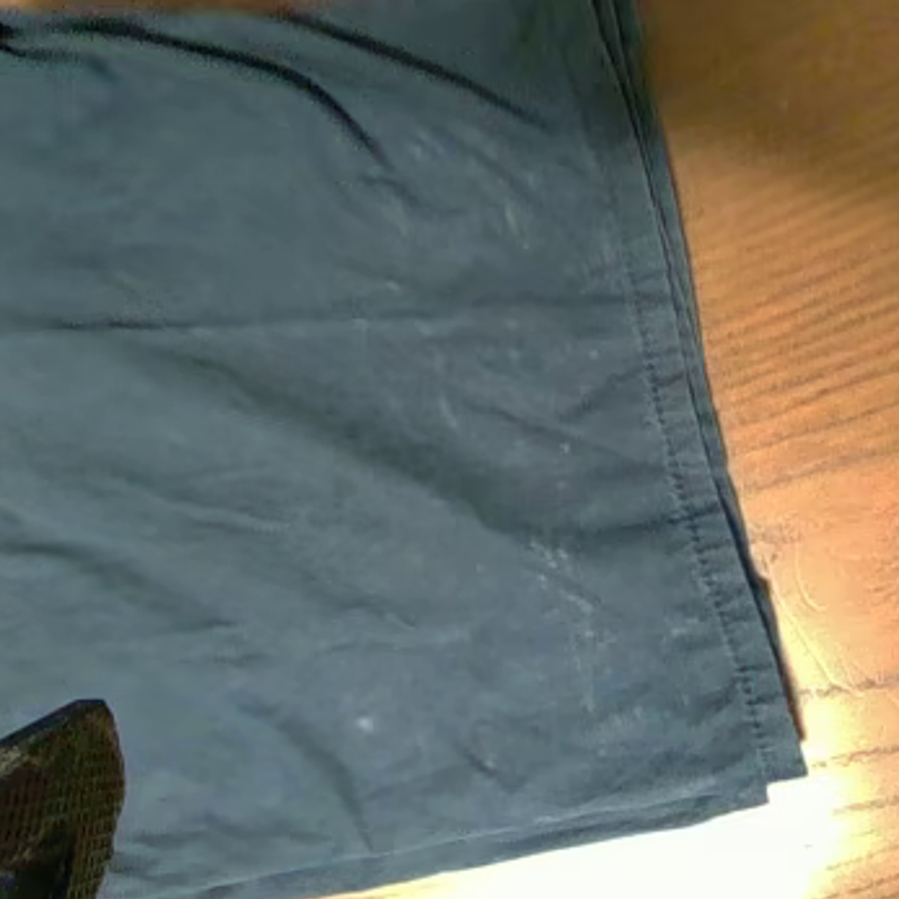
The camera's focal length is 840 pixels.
Give the distance from the end effector fingertips to the garment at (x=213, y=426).
Estimated at 23.6 cm.
